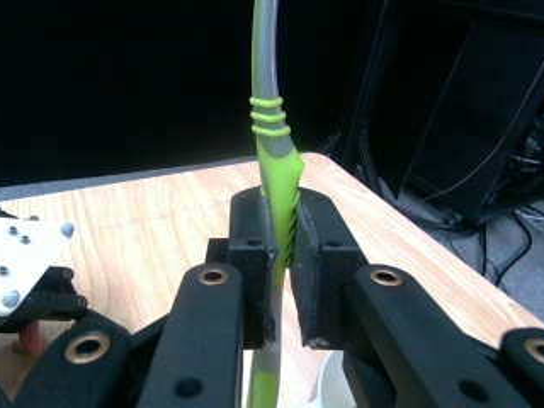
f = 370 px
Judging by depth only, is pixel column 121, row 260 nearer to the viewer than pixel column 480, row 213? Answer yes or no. Yes
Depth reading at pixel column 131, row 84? It's roughly 0.936 metres from the lens.
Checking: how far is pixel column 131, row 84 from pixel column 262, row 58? That's roughly 0.963 metres.
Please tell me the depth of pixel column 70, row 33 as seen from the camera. 0.812 metres or so.
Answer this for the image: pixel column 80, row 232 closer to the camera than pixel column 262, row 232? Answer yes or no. No
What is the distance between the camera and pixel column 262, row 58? Depth: 0.090 metres.
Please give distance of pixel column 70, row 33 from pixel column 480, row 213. The distance is about 1.466 metres.
